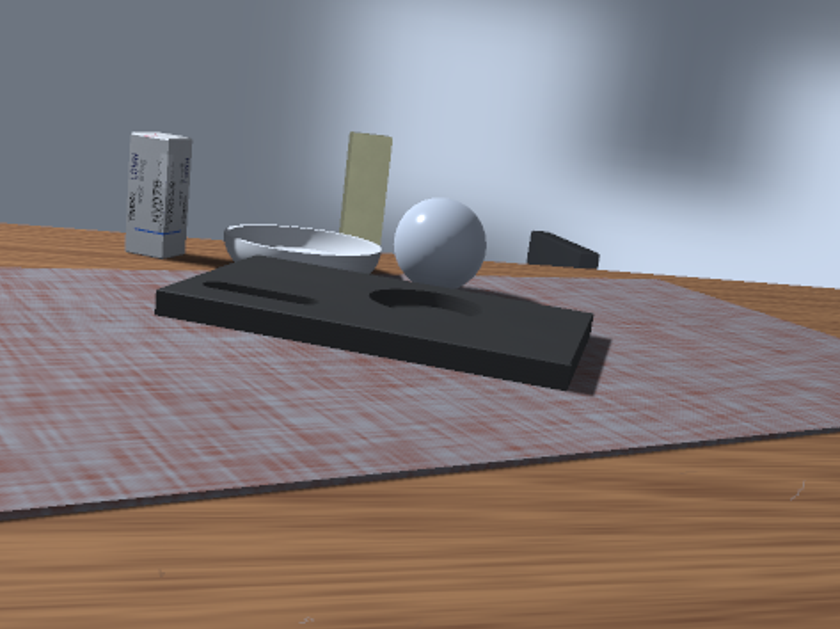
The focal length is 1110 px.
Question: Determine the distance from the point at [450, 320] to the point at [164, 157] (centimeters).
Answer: approximately 17 centimeters

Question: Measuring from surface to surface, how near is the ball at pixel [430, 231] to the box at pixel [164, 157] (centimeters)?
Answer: approximately 10 centimeters

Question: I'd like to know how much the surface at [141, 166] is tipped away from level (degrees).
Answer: approximately 90 deg

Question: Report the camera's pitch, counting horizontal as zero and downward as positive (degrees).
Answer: approximately 12 deg

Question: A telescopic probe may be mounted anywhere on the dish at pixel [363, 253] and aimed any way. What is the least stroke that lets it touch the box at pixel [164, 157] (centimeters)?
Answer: approximately 2 centimeters

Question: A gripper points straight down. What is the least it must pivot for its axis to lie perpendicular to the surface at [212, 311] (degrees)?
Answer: approximately 90 deg

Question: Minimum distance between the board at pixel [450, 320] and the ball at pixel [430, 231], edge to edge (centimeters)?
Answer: approximately 2 centimeters

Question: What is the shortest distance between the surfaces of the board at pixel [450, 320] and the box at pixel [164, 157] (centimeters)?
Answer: approximately 5 centimeters

